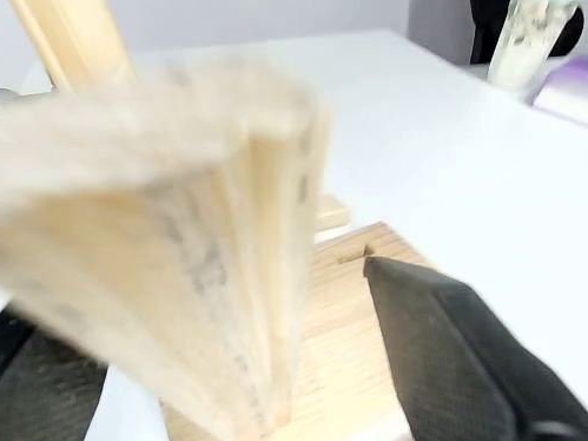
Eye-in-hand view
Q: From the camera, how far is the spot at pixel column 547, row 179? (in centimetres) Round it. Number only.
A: 45
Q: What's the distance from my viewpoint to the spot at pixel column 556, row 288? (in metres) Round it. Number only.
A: 0.33
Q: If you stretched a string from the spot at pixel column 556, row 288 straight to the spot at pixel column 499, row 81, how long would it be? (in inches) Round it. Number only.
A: 18
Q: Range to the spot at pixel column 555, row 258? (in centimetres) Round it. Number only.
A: 35
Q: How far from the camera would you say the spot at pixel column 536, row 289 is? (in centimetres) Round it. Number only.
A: 32
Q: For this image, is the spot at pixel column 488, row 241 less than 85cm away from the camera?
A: yep
